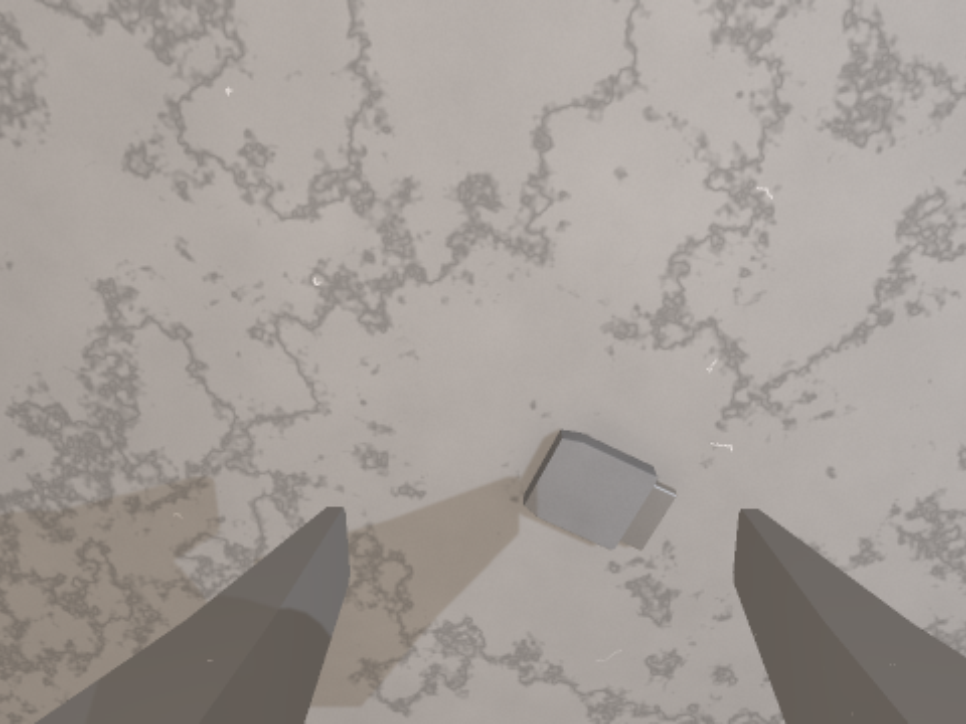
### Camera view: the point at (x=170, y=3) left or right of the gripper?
left

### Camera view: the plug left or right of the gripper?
right

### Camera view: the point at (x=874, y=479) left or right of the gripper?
right

